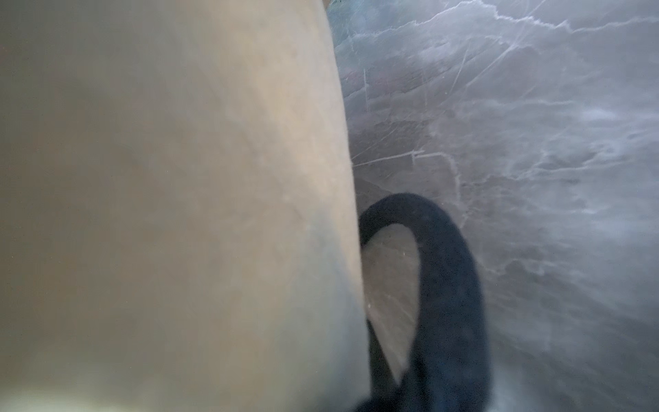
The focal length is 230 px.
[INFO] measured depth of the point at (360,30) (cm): 25
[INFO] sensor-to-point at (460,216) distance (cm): 13
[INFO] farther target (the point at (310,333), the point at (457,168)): point at (457,168)
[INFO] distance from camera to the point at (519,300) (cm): 10
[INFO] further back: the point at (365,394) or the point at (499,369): point at (499,369)
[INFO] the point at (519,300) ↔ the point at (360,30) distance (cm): 26
